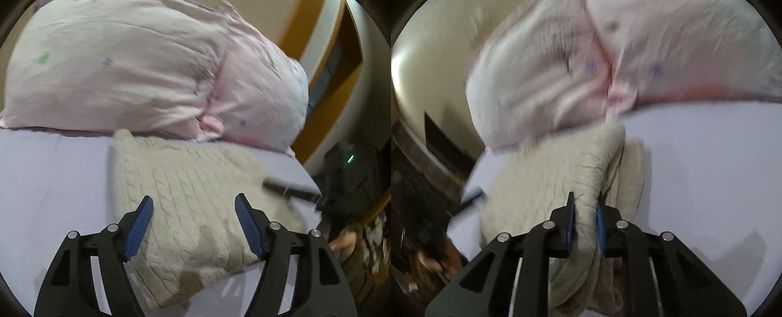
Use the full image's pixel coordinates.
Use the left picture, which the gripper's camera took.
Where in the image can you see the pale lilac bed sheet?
[54, 185]

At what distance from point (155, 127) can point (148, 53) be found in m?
0.151

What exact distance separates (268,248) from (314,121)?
6.614ft

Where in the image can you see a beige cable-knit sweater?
[185,195]

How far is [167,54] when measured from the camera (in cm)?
22.4

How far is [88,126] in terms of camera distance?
233 mm

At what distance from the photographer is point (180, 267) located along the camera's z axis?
0.372ft

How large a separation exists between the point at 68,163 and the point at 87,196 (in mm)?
76

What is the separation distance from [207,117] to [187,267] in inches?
13.33

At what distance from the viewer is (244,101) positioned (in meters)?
0.358

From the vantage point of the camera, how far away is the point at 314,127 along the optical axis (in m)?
1.387

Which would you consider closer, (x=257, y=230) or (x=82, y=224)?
(x=257, y=230)

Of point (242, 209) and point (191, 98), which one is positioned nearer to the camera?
point (242, 209)

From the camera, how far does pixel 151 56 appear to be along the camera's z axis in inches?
8.38

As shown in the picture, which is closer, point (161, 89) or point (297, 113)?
point (161, 89)

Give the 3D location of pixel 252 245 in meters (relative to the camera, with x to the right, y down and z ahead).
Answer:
(0.034, 0.049, 0.075)

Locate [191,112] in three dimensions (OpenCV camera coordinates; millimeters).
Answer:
(-5, -113, 327)

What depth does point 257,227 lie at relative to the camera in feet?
0.250

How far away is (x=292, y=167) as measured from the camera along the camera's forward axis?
1.692 ft
